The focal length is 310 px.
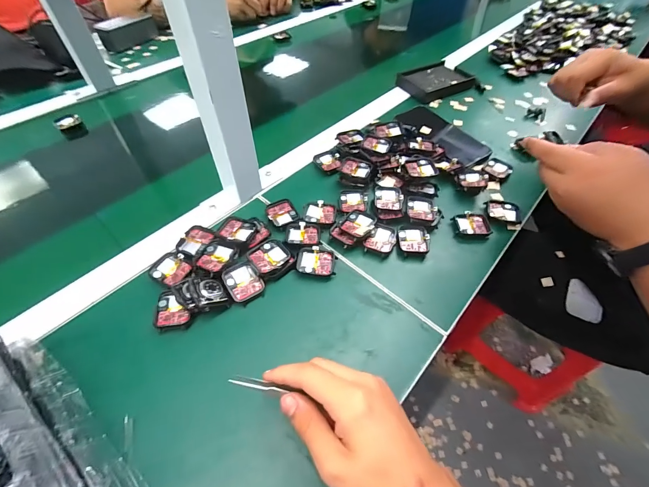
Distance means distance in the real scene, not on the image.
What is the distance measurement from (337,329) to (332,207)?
167 mm

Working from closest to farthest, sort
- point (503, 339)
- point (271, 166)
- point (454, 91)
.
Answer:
point (271, 166), point (454, 91), point (503, 339)

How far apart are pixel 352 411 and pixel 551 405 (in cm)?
110.2

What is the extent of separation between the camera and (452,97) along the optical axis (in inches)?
23.98

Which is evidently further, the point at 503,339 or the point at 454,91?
the point at 503,339

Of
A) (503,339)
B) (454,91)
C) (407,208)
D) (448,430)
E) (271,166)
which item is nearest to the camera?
(407,208)

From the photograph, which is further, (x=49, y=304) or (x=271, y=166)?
(x=271, y=166)

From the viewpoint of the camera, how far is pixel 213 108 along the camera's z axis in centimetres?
32.0

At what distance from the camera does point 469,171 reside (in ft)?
1.505

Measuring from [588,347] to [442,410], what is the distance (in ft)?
1.606

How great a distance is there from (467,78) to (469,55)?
0.129 metres

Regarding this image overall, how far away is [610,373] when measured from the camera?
927 mm

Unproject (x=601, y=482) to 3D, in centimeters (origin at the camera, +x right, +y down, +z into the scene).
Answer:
(75.2, 64.9, 83.8)

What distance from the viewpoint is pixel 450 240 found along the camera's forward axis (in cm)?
39.5

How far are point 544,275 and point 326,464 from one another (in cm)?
54.8

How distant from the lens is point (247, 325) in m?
0.324

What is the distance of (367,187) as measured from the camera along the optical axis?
0.438 m

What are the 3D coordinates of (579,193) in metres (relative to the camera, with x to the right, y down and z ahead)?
(0.266, -0.052, 0.322)

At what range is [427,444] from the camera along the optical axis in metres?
0.873

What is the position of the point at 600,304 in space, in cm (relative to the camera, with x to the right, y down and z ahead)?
(45.7, 10.0, 51.0)

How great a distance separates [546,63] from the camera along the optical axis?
0.689 metres

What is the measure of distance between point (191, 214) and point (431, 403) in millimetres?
894

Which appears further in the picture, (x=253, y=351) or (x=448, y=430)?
(x=448, y=430)
